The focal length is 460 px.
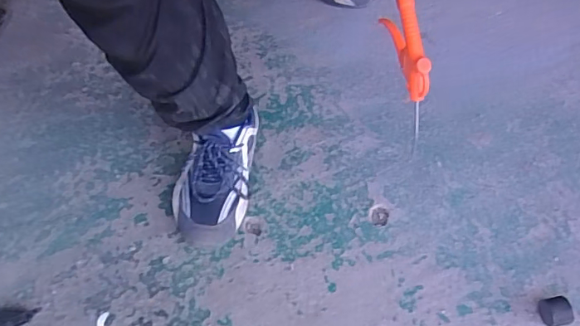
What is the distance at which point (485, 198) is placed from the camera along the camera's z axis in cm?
71.5

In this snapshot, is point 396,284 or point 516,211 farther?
point 516,211

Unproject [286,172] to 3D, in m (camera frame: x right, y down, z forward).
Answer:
(-0.003, 0.016, 0.779)

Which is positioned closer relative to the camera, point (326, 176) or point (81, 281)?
point (81, 281)

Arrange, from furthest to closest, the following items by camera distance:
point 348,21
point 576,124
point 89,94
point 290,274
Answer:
point 348,21 > point 89,94 > point 576,124 > point 290,274

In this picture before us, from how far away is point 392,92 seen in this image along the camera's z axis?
0.899 m

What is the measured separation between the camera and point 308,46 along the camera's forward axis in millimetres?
1026

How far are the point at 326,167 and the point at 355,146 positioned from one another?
0.069 metres

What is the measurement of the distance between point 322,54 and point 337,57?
0.036 m

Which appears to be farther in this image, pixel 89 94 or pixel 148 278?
pixel 89 94

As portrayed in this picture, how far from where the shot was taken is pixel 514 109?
2.815 ft

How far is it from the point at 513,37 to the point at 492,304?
2.435 feet

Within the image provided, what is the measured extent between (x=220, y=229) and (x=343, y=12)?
0.652 m

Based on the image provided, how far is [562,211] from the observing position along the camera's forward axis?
0.691 meters

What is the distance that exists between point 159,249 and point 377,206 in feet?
1.066

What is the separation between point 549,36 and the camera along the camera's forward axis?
1038 mm

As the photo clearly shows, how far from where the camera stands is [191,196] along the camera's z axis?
698mm

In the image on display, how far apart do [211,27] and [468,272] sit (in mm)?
483

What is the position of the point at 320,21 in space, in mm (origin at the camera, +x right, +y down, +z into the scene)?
(74, -340, 1087)

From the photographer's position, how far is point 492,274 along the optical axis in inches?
24.84

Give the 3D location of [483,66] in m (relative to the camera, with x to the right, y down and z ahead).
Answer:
(0.437, -0.218, 0.989)

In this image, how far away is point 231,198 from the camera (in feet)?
2.261

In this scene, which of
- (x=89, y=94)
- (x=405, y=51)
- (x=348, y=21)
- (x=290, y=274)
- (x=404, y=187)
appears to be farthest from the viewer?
(x=348, y=21)
